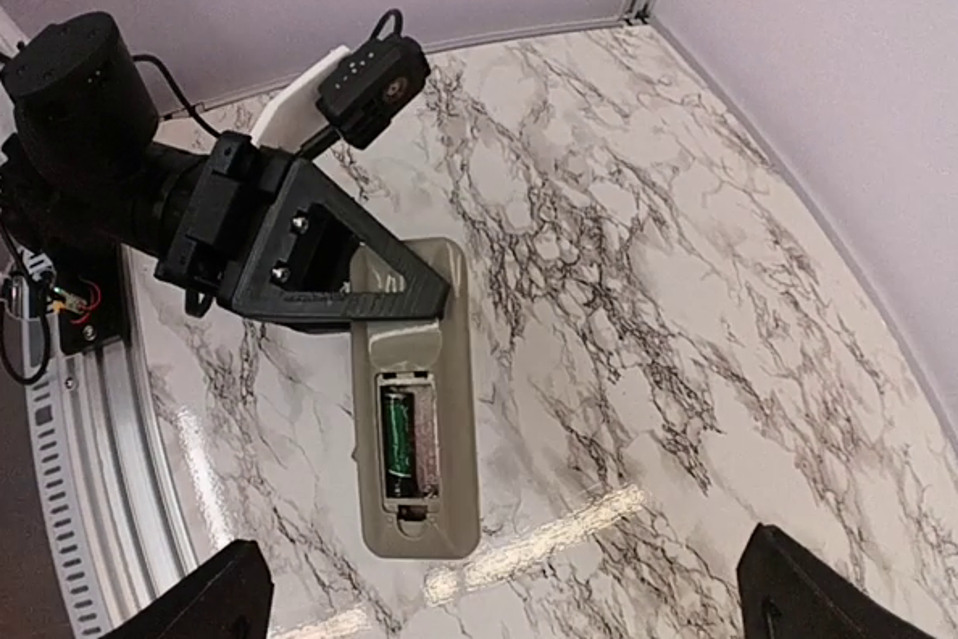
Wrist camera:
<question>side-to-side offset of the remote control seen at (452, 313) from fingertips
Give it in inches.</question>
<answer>left by 0.7 inches</answer>
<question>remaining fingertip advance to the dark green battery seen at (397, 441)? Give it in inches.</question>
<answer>approximately 4.0 inches</answer>
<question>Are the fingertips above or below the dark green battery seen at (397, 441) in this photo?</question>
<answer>below</answer>
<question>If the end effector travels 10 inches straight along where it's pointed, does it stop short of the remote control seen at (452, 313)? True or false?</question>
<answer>false</answer>
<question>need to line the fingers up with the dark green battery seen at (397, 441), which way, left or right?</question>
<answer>left</answer>
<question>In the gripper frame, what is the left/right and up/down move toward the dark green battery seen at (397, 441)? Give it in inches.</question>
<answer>left by 1.6 inches; down by 2.3 inches</answer>
